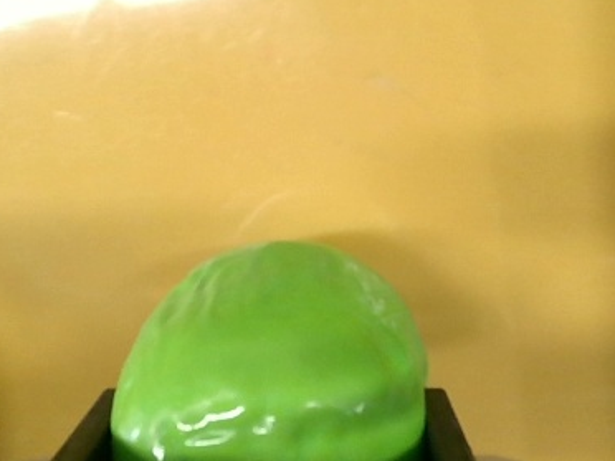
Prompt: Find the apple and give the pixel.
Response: column 268, row 420

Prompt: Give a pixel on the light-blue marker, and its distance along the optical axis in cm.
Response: I don't see any light-blue marker in this image.

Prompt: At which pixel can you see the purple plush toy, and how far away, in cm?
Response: I'd need a view that shows the purple plush toy, and this one doesn't.

